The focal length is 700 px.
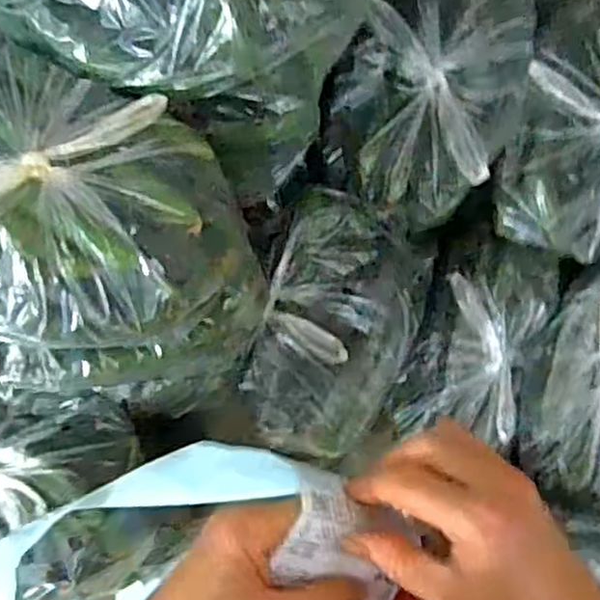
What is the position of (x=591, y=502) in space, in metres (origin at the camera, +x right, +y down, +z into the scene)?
(0.405, 0.281, 0.948)

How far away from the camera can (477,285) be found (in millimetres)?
1027

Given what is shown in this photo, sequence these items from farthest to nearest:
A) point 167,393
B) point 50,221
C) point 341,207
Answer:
point 341,207 > point 167,393 > point 50,221

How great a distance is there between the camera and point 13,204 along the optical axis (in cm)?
61.1

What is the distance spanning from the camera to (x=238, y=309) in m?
0.80

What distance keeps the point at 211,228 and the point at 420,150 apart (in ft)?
1.19

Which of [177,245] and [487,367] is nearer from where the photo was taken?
[177,245]

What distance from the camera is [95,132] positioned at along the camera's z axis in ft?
2.15

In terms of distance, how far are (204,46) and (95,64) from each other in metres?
0.11

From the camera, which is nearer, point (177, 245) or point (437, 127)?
point (177, 245)

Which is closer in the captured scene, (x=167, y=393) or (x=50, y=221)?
(x=50, y=221)

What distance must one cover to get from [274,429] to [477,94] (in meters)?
0.53

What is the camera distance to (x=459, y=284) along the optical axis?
1.04 m

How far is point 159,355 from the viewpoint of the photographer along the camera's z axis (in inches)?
29.05

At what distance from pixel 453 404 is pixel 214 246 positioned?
1.694 ft

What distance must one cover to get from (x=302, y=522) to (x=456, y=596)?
2.84 inches

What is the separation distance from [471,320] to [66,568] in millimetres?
632

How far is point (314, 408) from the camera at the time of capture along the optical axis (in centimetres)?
97.2

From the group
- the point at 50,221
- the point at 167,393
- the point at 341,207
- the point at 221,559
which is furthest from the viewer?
the point at 341,207

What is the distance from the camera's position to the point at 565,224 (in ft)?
3.15

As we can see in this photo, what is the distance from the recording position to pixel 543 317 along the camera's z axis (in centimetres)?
99.8

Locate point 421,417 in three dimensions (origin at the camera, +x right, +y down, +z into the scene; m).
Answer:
(0.184, 0.178, 1.051)

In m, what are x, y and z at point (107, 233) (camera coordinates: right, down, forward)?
(-0.165, -0.056, 0.618)
